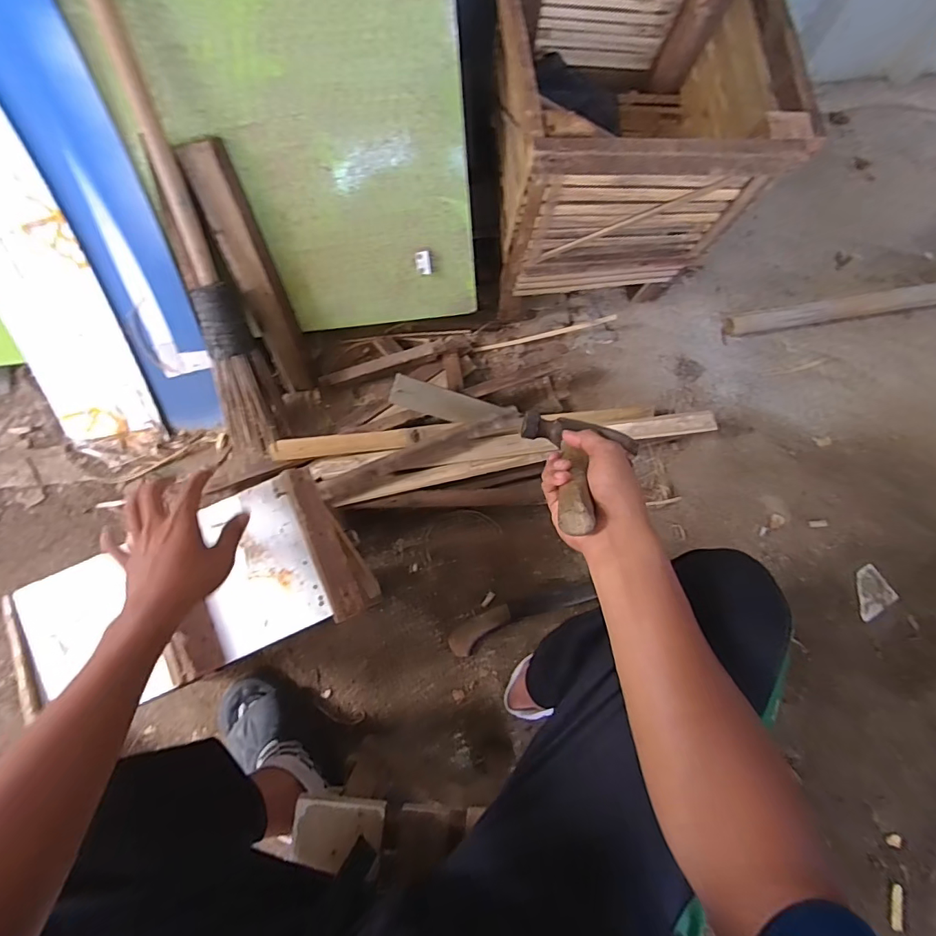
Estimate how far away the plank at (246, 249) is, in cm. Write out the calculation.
Opposite edges: (195, 140), (307, 390)
Physical span parallel to the image plane ≈ 44.7 cm
Span in the image = sqrt((307 - 195)^2 + (390 - 140)^2) = 274 px
Focal length ≈ 480 px
Depth = focal length * physical span / span in the image = 480 * 44.7 / 274 = 78.3 cm
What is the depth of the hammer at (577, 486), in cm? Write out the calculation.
Opposite edges: (579, 420), (579, 536)
Physical span parallel to the image plane ≈ 11.3 cm
Span in the image = 536 - 420 = 116 px
Depth = focal length * physical span / span in the image = 480 * 11.3 / 116 = 46.8 cm
